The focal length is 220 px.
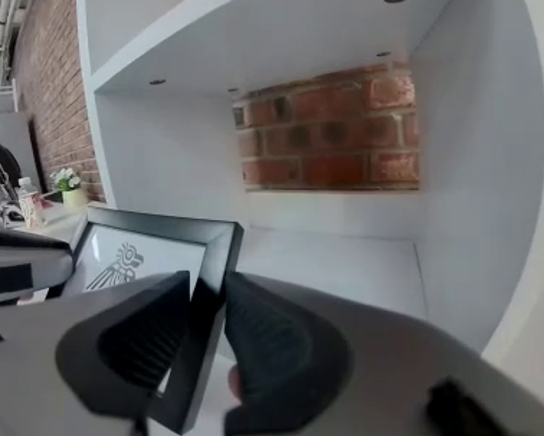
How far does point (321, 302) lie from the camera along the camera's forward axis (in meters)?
0.086

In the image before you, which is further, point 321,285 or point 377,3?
point 321,285

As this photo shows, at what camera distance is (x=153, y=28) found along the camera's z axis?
0.077 metres

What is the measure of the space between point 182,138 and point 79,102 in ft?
3.013

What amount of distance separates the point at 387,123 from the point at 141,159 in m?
0.361

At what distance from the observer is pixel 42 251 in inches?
4.21

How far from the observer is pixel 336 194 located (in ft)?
1.059

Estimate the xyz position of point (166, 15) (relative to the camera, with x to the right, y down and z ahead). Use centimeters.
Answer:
(-4.9, -10.4, 7.1)

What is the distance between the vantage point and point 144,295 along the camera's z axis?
0.078 meters

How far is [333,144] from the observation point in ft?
1.218

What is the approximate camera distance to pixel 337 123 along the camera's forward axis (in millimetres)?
353

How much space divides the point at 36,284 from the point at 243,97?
0.430 m

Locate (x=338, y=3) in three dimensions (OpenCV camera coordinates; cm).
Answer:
(4.2, -10.0, 7.7)

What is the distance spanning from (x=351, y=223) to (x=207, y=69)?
0.913 feet

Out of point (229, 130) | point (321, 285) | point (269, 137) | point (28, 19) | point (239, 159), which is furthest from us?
point (28, 19)

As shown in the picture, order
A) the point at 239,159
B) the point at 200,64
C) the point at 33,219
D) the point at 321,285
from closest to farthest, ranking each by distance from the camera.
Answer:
the point at 200,64
the point at 321,285
the point at 239,159
the point at 33,219

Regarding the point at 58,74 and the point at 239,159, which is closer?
the point at 239,159

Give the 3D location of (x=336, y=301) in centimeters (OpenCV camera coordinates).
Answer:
(2.5, 3.2, 8.8)

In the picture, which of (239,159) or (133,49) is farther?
(239,159)

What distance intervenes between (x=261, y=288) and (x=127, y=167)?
16.2 cm

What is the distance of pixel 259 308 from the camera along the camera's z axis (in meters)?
0.090

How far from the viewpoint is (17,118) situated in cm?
88.9

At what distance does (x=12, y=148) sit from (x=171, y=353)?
7.407 ft
